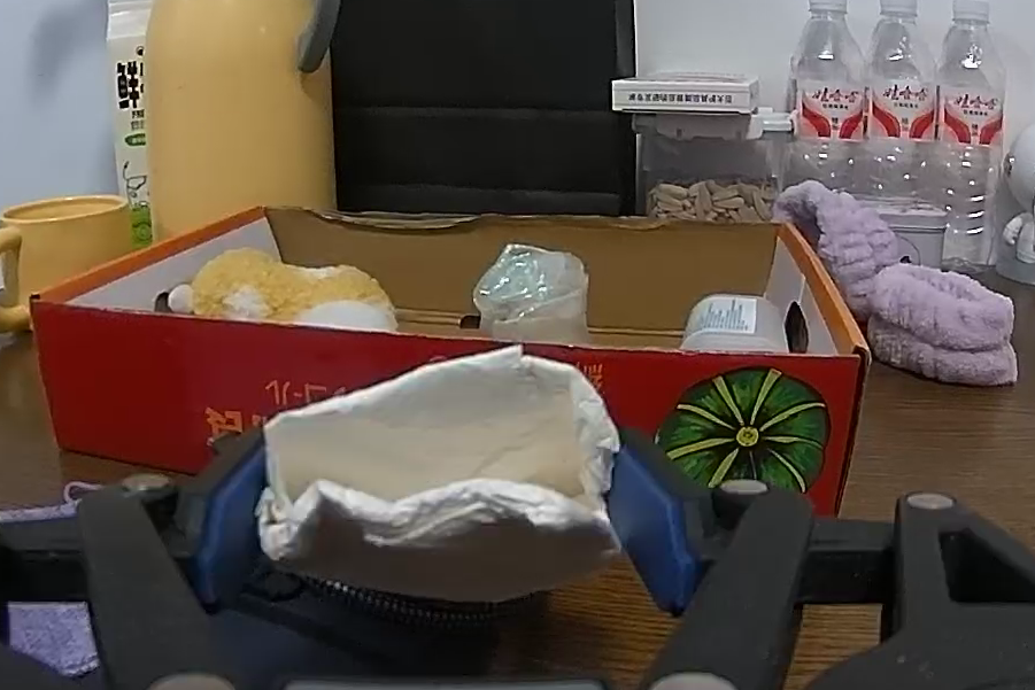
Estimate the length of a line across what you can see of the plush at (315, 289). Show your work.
Real span ≈ 9.5 cm
Edges: (192, 280), (385, 295)
Span in the image = √((385 − 192)² + (295 − 280)²) = 194 px
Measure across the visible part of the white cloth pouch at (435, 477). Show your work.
Real span ≈ 3.8 cm
Edges: (414, 369), (461, 601)
Span in the image = √((461 − 414)² + (601 − 369)²) = 237 px
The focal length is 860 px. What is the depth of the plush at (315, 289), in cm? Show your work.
Depth = focal length × real span ÷ span in the image = 860 × 9.5 ÷ 194 = 42.1 cm
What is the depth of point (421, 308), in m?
0.53
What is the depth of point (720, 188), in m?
0.59
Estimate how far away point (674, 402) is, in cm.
26.9
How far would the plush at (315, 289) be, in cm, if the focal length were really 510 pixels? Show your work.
Depth = focal length × real span ÷ span in the image = 510 × 9.5 ÷ 194 = 25.0 cm
